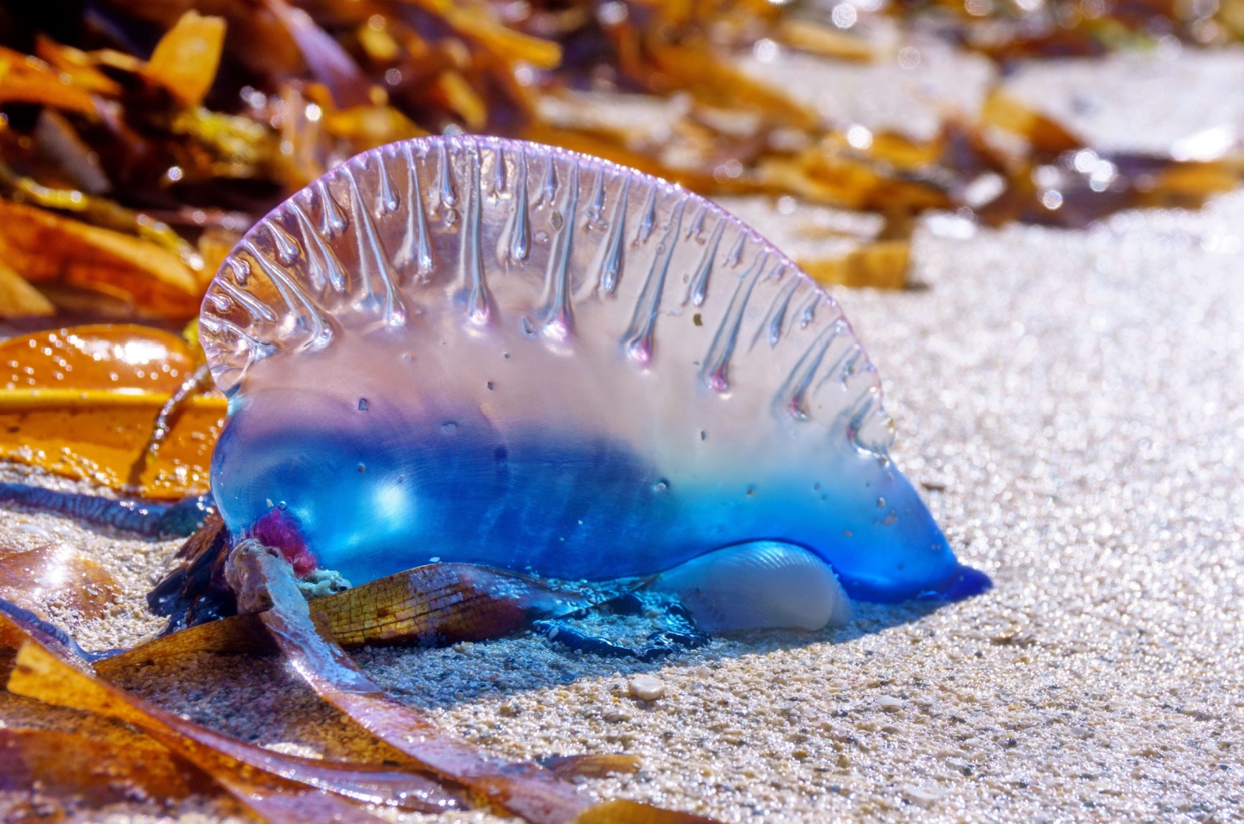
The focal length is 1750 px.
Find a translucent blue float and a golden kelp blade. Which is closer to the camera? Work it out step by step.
Translucent blue float: at (549, 385), depth ≈ 34.6 cm
Golden kelp blade: at (188, 56), depth ≈ 49.2 cm
Depths: 34.6 < 49.2
Closer to the camera: translucent blue float
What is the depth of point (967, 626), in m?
0.38
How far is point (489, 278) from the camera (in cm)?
34.4
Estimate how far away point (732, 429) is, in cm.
35.7
